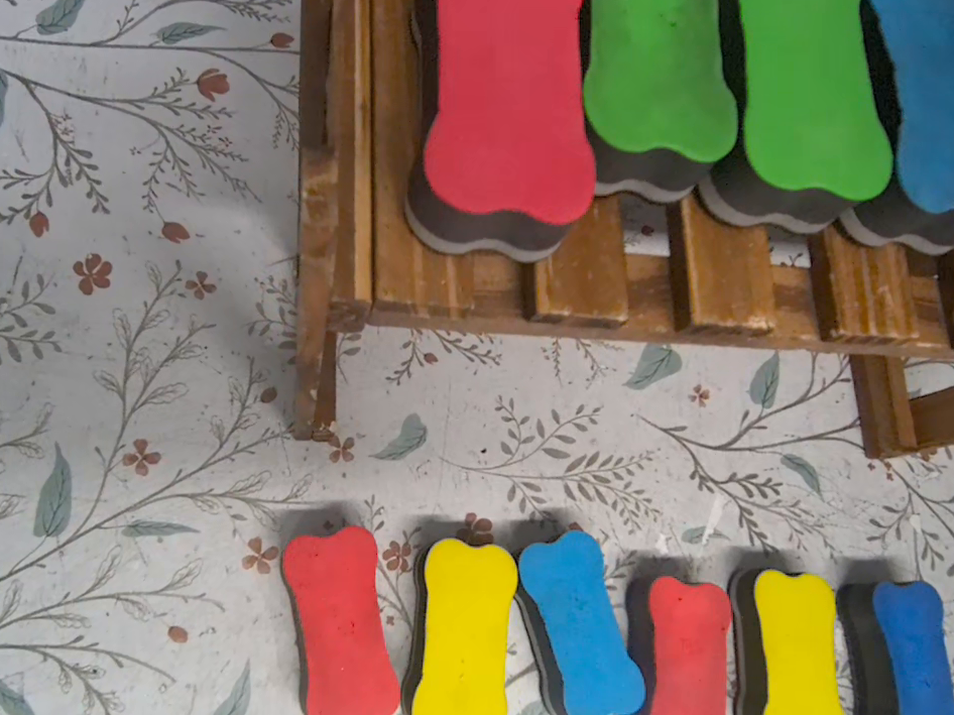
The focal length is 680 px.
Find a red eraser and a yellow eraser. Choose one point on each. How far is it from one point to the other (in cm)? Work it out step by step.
Red eraser: pixel (326, 565), depth: about 26.4 cm
Yellow eraser: pixel (467, 573), depth: about 27.4 cm
Difference in the image plane: about 5.6 cm
Depth difference = 27.4 - 26.4 = 1.0 cm
Distance = sqrt(difference in the image plane^2 + depth difference^2) = sqrt(5.6^2 + 1.0^2) = 5.7 cm
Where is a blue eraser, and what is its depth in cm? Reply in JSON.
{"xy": [562, 569], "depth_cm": 28.1}
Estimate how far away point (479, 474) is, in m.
0.304
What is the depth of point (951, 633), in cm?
32.8
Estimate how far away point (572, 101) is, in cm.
15.0
